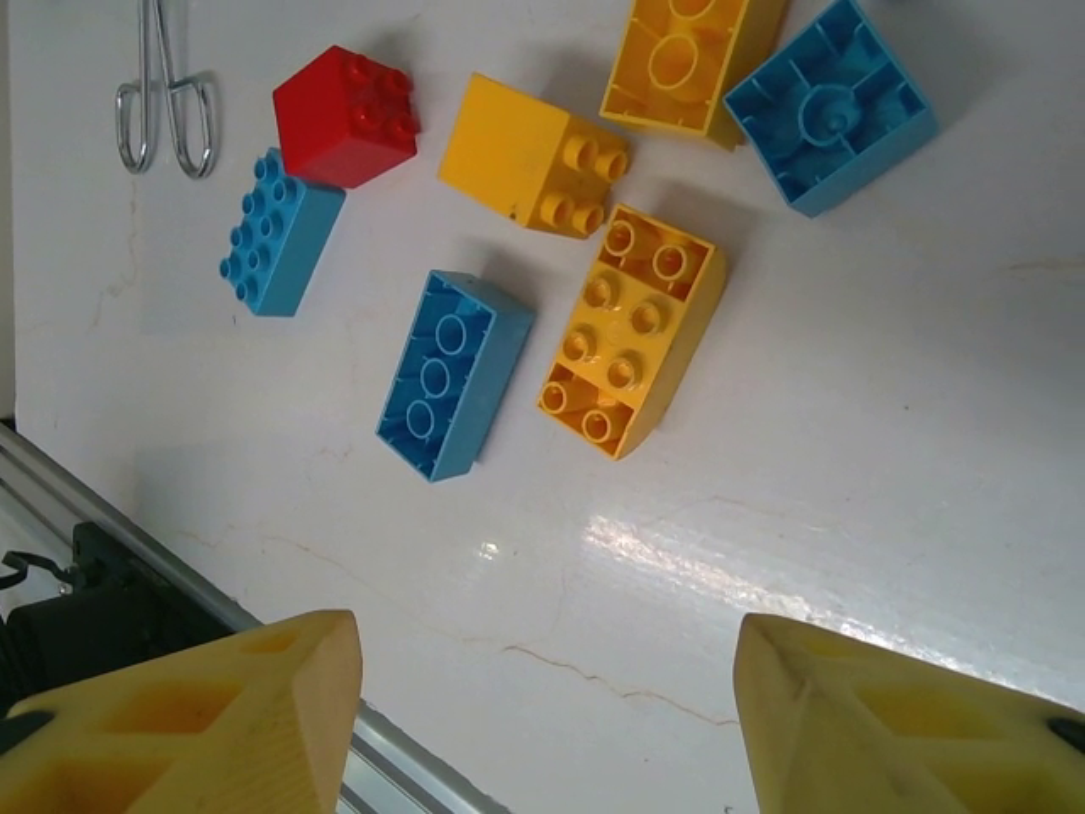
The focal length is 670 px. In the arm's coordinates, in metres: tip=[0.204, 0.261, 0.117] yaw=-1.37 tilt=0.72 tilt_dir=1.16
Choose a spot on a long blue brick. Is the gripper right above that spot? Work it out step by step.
Long blue brick: pixel (289, 212)
Spot straight below the gripper: (775, 506)
Error right in the picture ~ -0.187 m
Error up in the picture ~ 0.097 m
Picture right, in the arm's axes = (cos(yaw), sin(yaw)) = (cos(-1.37), sin(-1.37)) = (0.199, -0.980)
Picture up, in the arm's axes = (-sin(yaw), cos(yaw)) = (0.980, 0.199)
Move = error right * picture right + error up * picture up = -0.187 * (0.199, -0.980) + 0.097 * (0.980, 0.199) = (0.058, 0.203) m
Goal = tip + move = (0.204, 0.261) + (0.058, 0.203) = (0.262, 0.464) m
Distance to move = sqrt(0.058**2 + 0.203**2) = 0.211 m
Lined up (within 0.02 m)? 0.211 >= 0.02, so no
